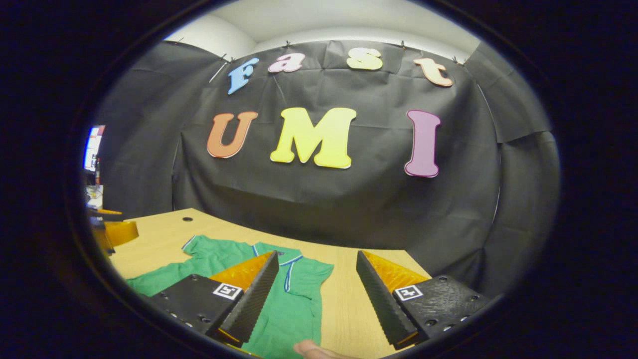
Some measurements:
distance from camera to the surface at x=261, y=84 = 68.1 cm.
distance from camera to the surface at x=335, y=217 = 61.9 cm.
the surface at x=342, y=71 depth (from camera) = 60.3 cm.
